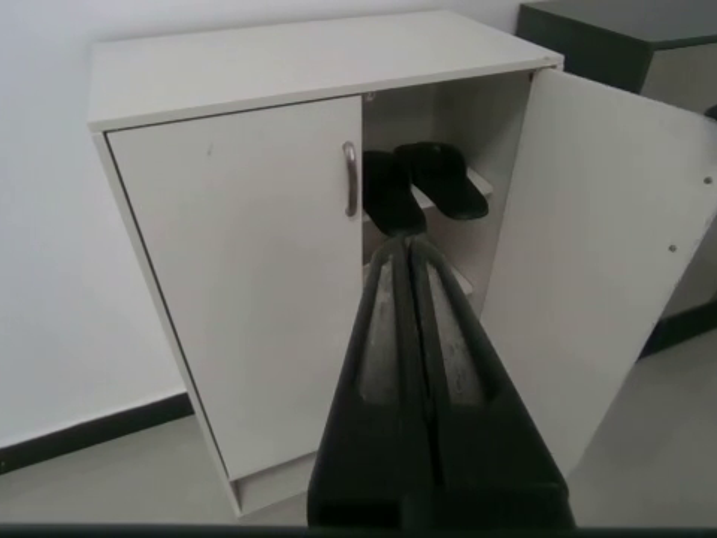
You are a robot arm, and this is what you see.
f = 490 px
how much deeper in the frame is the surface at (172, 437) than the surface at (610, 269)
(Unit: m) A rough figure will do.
0.39 m

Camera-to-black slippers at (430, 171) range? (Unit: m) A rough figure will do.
0.67 m

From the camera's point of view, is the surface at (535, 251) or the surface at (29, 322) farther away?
the surface at (29, 322)

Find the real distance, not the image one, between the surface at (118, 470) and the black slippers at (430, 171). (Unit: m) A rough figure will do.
0.75 m

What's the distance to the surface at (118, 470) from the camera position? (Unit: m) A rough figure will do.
0.88 m

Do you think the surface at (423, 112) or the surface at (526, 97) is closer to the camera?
the surface at (526, 97)

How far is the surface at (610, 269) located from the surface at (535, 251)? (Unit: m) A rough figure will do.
0.11 m

